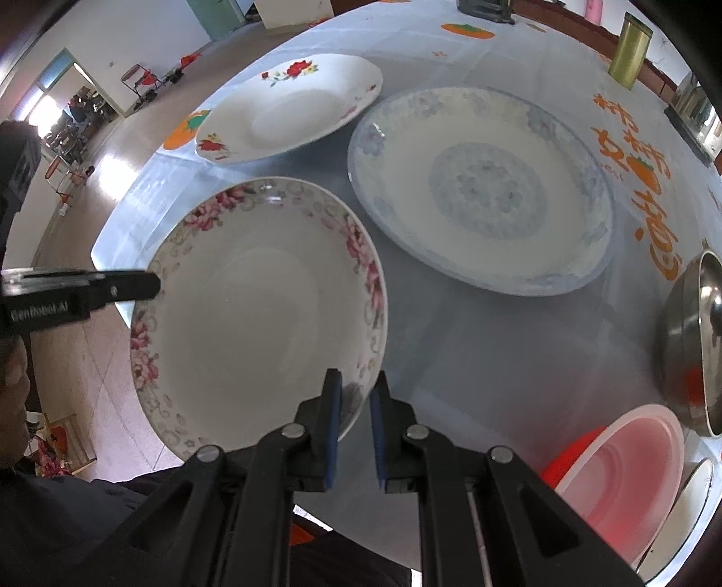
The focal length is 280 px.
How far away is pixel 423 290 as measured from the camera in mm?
149

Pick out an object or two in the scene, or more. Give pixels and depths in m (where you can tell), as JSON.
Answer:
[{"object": "blue-patterned plate", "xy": [483, 190], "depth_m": 0.154}, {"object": "red-flowered white plate", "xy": [289, 118], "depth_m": 0.212}, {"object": "pink plastic bowl", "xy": [632, 474]}, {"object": "gold can", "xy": [630, 50]}, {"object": "steel bowl", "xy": [691, 343]}]

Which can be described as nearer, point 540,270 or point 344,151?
point 540,270

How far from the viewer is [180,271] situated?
167mm

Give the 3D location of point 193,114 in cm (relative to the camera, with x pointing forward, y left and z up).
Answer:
(27.4, 23.0, 28.0)

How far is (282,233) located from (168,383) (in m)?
0.125

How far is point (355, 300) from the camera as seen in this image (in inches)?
5.49

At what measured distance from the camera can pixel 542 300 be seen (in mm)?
134

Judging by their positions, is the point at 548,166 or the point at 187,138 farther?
the point at 187,138

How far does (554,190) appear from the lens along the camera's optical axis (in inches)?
5.58

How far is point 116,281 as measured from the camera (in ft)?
0.405

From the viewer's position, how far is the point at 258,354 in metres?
0.154

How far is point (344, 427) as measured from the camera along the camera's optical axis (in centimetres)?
11.2

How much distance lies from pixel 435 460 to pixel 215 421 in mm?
133

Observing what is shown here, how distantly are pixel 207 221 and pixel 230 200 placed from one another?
0.022m

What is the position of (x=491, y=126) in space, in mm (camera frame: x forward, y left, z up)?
(161, -108, 143)

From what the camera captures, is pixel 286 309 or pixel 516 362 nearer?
pixel 516 362

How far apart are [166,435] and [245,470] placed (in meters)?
0.105
